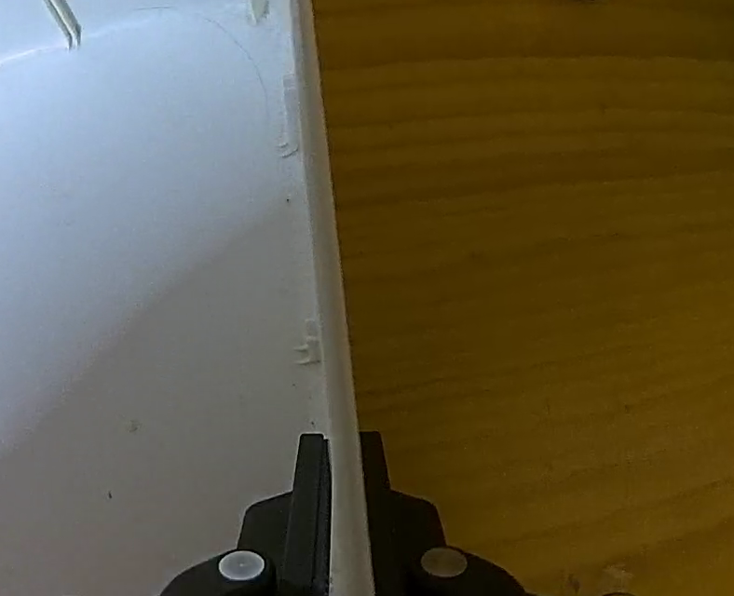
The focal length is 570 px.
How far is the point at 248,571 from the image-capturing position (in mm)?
73

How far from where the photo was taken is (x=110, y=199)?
0.532ft

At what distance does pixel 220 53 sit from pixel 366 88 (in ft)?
0.163

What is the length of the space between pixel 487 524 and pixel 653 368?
0.070 m

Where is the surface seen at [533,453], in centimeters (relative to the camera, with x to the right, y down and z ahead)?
(4.8, 4.5, 15.8)

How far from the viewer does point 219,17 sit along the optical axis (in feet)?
0.573

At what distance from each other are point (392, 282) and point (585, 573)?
10.6 cm

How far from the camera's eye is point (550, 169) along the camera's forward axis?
177mm

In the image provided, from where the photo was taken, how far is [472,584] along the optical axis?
7.2 cm

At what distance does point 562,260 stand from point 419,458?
74mm

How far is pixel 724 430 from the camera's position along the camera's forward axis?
0.526 feet

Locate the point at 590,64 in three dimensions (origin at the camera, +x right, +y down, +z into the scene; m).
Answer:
(0.082, -0.084, 0.187)

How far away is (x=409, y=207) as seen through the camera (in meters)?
0.173

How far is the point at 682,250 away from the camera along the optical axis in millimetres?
173
